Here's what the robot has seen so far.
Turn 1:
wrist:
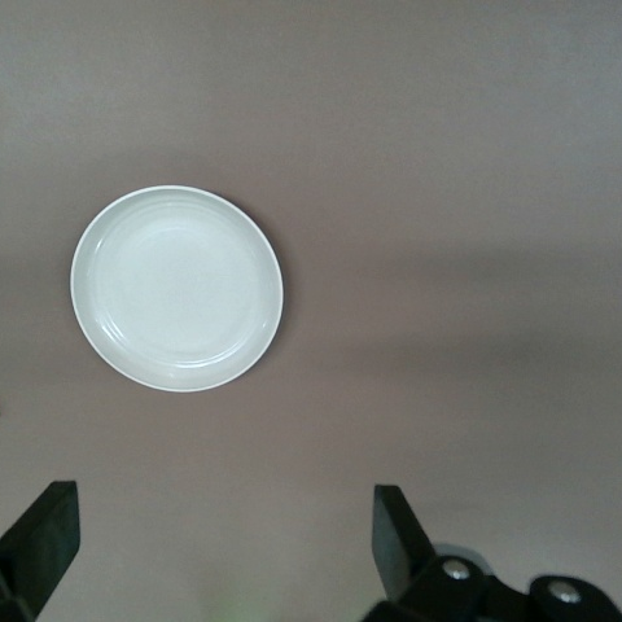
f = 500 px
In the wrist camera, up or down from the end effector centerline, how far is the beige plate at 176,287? Up by 1.8 inches
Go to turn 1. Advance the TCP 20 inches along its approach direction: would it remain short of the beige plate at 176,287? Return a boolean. False
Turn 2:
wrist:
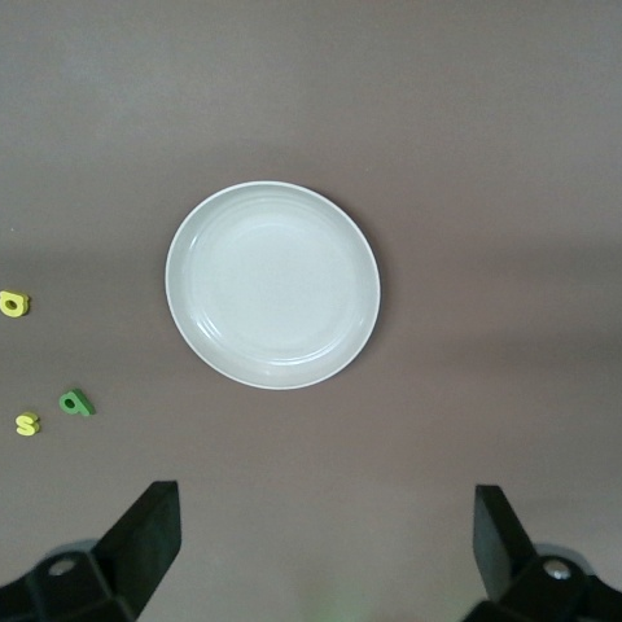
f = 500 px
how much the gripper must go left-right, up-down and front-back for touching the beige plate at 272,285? Left by 2.9 inches, then up by 1.9 inches, then forward by 12.8 inches
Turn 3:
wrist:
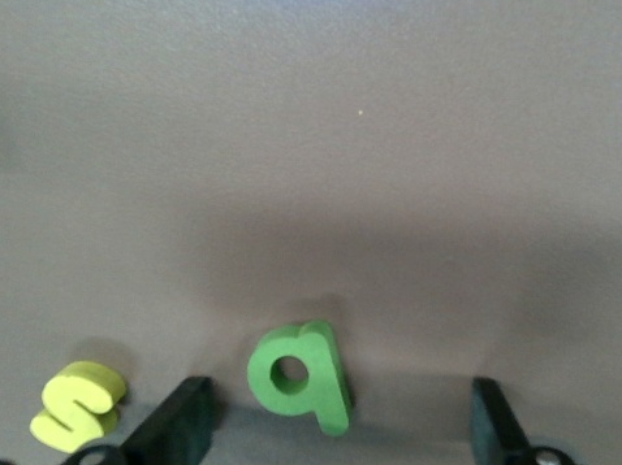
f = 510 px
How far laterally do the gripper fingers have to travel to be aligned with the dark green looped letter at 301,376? Left by 0.4 inches
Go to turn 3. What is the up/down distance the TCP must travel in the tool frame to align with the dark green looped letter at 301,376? Up by 0.6 inches
